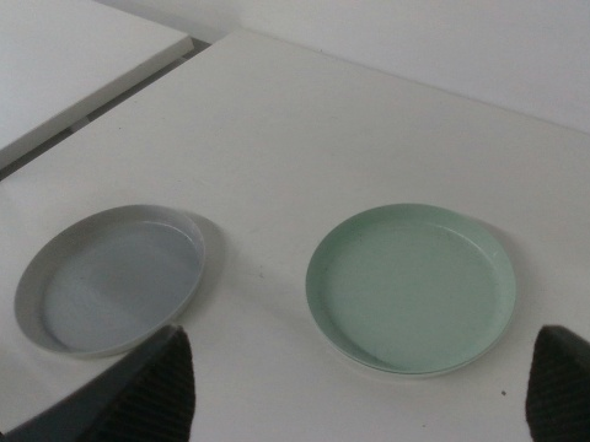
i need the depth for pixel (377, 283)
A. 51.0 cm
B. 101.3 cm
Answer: A
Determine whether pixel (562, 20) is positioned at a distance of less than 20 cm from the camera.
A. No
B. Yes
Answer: A
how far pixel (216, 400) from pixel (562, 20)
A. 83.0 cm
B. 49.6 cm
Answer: B
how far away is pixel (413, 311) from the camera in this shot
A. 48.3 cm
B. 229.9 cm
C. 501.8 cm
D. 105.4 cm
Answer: A
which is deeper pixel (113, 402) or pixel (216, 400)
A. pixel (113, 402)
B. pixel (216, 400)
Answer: B
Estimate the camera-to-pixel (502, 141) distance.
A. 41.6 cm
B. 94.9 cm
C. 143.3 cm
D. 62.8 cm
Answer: D
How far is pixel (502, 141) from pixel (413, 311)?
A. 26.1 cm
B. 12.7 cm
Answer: A
